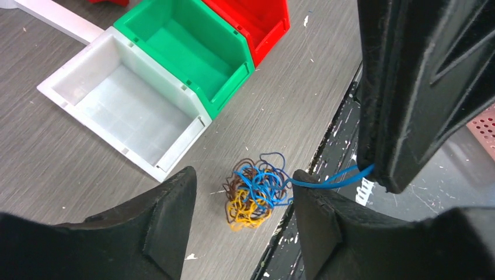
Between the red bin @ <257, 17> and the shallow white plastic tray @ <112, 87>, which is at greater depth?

the red bin

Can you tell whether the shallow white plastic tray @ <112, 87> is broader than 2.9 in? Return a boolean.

true

